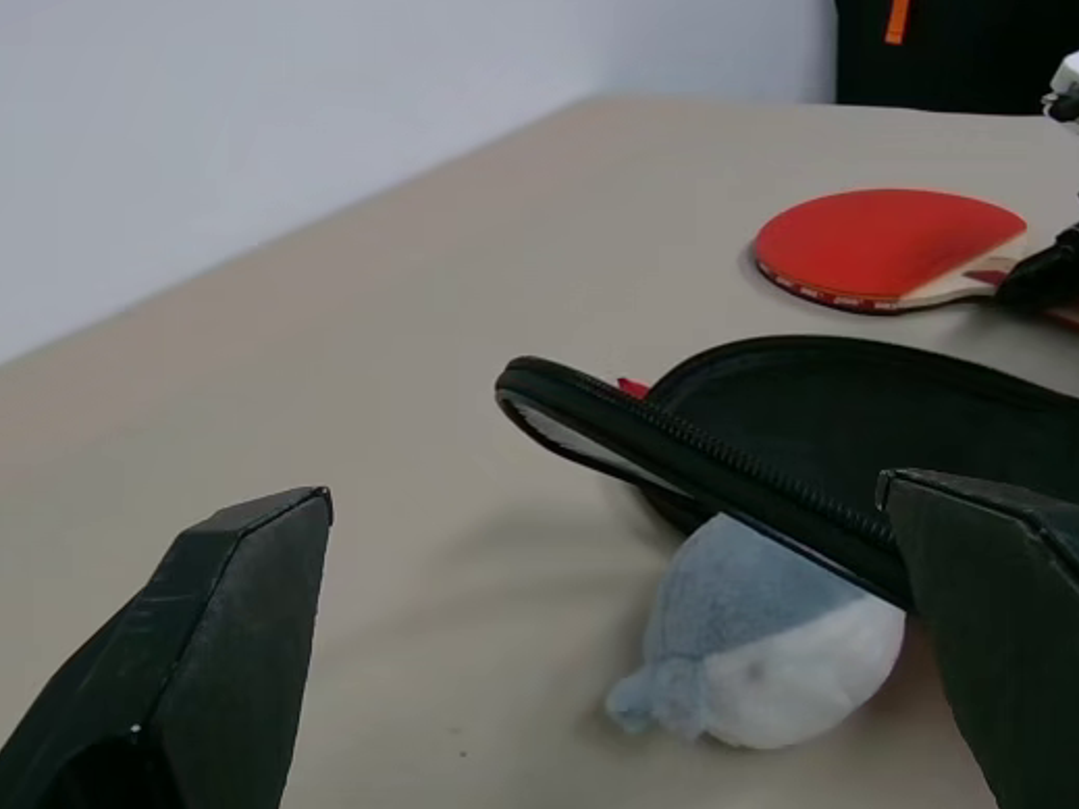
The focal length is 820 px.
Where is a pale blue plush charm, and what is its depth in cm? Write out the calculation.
Pixel: (766, 649)
Opposite edges: (654, 612), (851, 710)
Size in the image = sqrt((851 - 654)^2 + (710 - 612)^2) = 220 px
Actual size ≈ 5.4 cm
Distance from the camera = focal length * actual size / size in the image = 820 * 5.4 / 220 = 20.1 cm
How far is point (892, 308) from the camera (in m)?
0.420
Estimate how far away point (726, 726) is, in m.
0.205
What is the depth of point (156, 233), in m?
0.608
